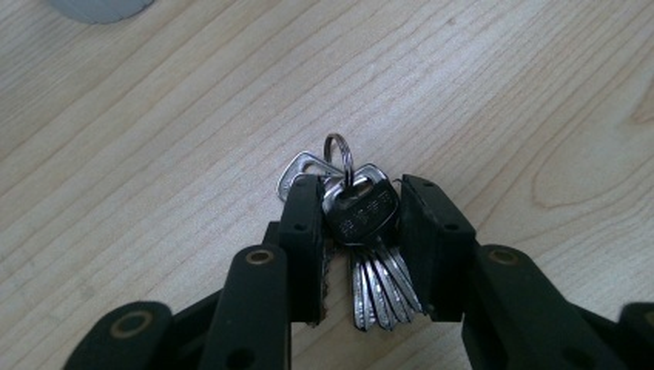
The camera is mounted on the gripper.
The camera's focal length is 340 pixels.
Q1. Estimate the camera's range to the spot at 2,144. Reply in plain English.
A1. Relative to the camera, the spot at 2,144 sits at a depth of 12.6 cm.

Q2. Estimate the camera's range to the spot at 531,43. Reply in plain English.
A2. Relative to the camera, the spot at 531,43 sits at a depth of 11.4 cm.

Q3. Estimate the camera's range to the spot at 424,184. Reply in plain English.
A3. Relative to the camera, the spot at 424,184 sits at a depth of 8.8 cm.

Q4. Estimate the camera's range to the wooden table at 153,139. Reply in plain English.
A4. Relative to the camera, the wooden table at 153,139 sits at a depth of 12.2 cm.

Q5. Estimate the camera's range to the spot at 471,71. Reply in plain English.
A5. Relative to the camera, the spot at 471,71 sits at a depth of 11.5 cm.

Q6. Estimate the camera's range to the spot at 363,93. Reply in plain English.
A6. Relative to the camera, the spot at 363,93 sits at a depth of 11.7 cm.

Q7. Say how far the wooden table at 153,139 is from the spot at 255,130. Reply in plain English.
A7. The distance from the wooden table at 153,139 to the spot at 255,130 is 3.8 cm.

